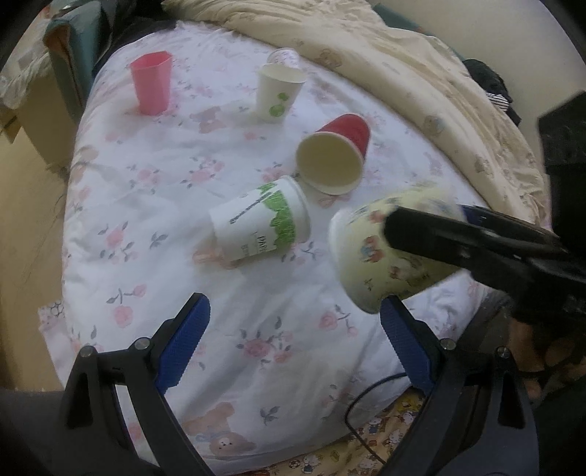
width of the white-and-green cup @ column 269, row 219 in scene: 0.056 meters
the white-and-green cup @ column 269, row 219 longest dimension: 0.081 meters
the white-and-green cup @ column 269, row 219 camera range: 0.188 meters
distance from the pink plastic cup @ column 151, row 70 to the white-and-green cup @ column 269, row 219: 0.268 meters
